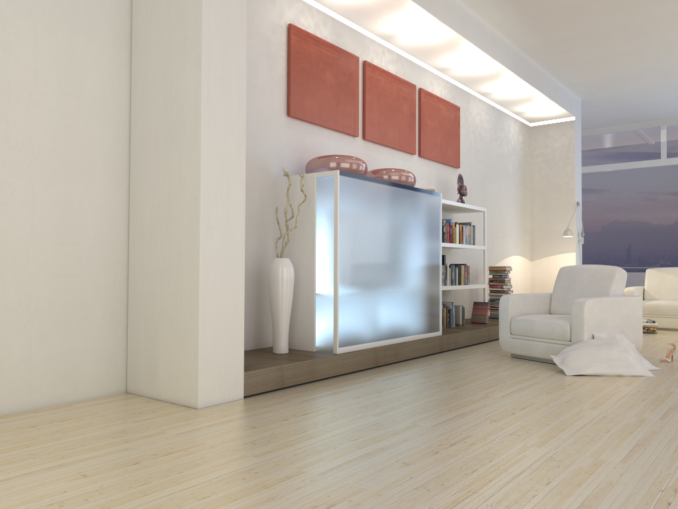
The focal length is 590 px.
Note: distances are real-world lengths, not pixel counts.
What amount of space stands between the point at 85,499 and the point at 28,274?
1721 millimetres

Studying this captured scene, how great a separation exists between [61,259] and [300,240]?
5.91ft

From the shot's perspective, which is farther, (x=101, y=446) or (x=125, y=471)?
(x=101, y=446)

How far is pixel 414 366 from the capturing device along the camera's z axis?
16.0 ft

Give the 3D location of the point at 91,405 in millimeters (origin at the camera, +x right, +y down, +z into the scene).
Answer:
(-1447, 883, 3426)

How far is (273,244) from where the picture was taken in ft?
15.9

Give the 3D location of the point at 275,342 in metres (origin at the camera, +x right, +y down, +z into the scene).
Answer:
(-0.48, 0.67, 4.44)

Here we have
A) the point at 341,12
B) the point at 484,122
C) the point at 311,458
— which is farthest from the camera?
the point at 484,122

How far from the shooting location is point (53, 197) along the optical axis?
11.3ft

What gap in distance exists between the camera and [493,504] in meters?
2.01

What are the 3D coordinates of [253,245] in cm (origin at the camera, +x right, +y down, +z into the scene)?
(-68, -7, 469)

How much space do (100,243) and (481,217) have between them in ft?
18.5

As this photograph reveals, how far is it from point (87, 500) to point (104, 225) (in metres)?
2.05

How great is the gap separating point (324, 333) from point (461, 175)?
11.2 feet

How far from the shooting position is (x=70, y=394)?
3507mm

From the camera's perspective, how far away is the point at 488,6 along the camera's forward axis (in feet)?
20.4

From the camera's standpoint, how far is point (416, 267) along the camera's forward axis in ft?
17.7

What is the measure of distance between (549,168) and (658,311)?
9.20 feet

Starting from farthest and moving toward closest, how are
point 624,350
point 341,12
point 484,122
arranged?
1. point 484,122
2. point 341,12
3. point 624,350

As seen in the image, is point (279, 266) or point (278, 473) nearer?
point (278, 473)

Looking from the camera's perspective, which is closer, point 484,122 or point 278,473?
point 278,473

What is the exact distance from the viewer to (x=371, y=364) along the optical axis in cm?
473

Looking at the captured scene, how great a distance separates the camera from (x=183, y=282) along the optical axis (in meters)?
3.47
